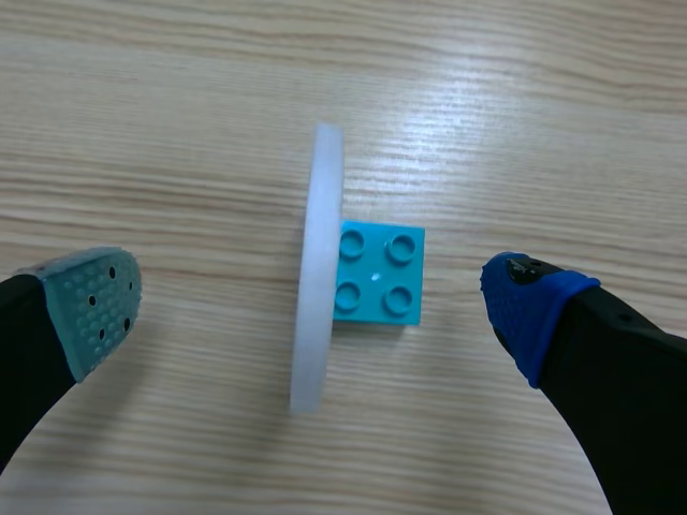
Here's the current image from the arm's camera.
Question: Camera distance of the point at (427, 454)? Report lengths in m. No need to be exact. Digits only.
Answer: 0.15

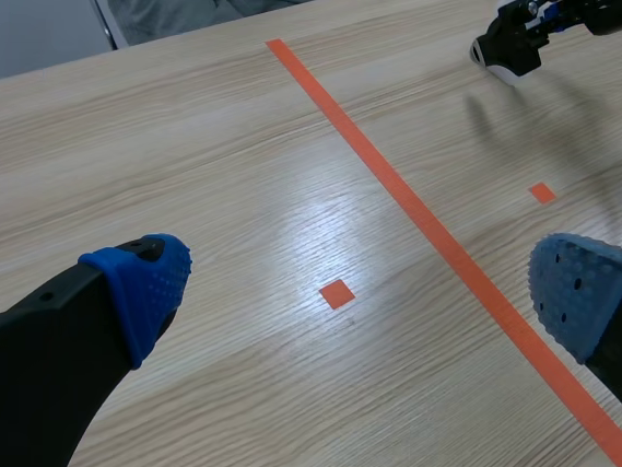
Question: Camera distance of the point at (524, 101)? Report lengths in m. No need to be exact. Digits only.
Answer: 0.42

